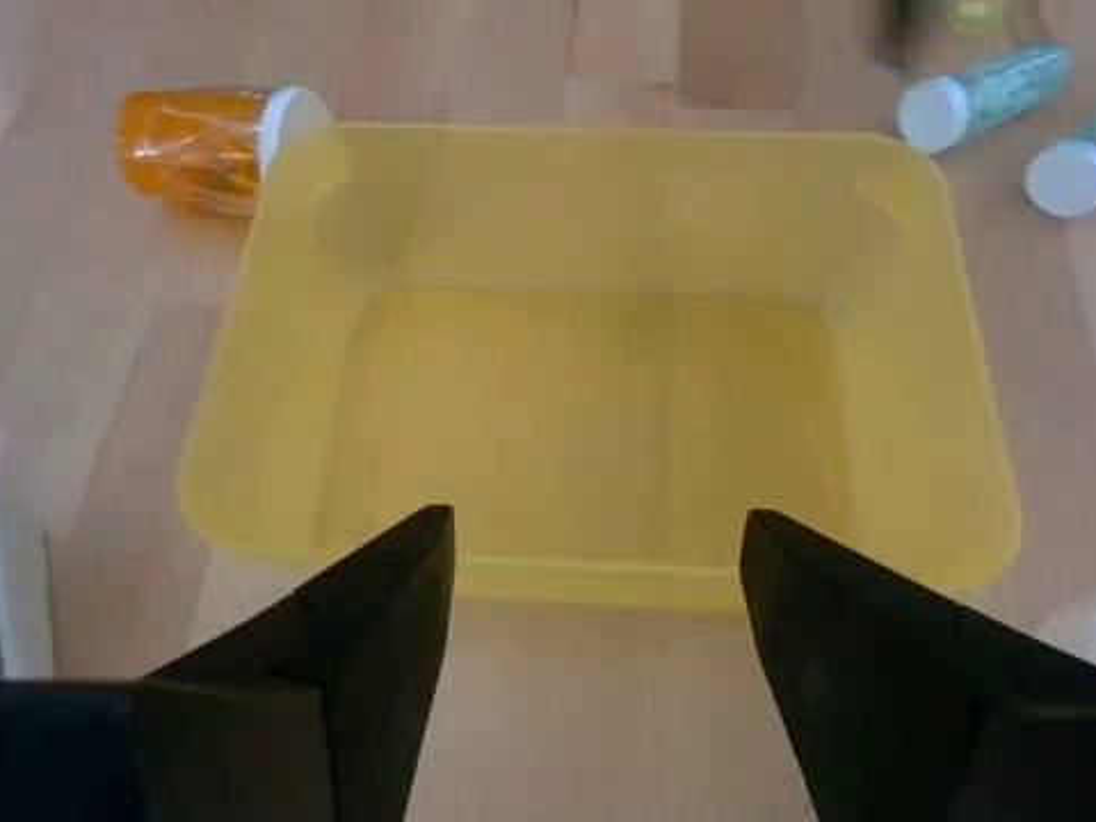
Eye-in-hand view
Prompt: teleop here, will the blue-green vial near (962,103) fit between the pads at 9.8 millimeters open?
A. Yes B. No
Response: B

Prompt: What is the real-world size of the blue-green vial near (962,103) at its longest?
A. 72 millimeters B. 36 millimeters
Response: A

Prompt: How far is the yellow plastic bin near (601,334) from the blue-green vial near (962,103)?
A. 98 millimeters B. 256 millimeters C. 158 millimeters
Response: C

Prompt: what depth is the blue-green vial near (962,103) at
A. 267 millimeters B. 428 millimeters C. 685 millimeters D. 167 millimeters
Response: A

